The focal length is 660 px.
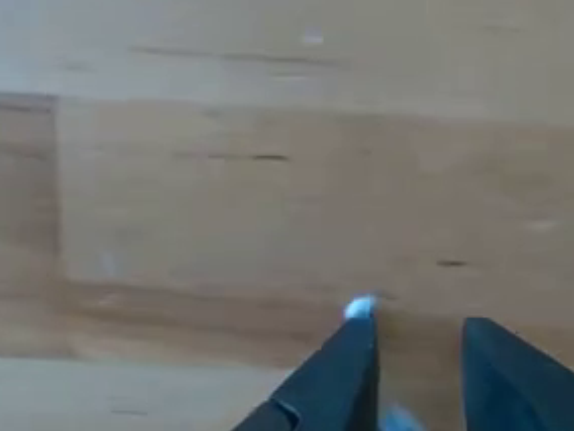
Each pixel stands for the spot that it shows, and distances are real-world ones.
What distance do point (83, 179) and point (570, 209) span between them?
0.075m

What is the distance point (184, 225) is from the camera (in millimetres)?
104

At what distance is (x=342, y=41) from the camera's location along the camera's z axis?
9.7 centimetres

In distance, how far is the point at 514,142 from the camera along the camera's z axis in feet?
0.320

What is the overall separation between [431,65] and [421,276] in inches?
1.29

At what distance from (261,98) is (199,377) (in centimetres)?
4.6

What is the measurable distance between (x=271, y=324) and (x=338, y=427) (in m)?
0.041

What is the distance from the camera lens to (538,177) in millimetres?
98

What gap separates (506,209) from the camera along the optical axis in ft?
0.328

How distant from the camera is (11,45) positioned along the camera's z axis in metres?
0.101

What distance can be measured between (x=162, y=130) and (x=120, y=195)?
0.040ft

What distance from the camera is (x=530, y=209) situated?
10.0cm

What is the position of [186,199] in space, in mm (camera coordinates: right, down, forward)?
(-15, -2, 104)

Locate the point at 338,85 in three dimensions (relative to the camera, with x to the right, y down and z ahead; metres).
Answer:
(0.008, -0.019, 0.098)

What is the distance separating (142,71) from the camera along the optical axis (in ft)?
0.328

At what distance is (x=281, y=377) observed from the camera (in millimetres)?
109

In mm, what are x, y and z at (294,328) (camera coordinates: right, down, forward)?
(1, 18, 107)

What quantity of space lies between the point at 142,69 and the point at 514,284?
0.066 metres
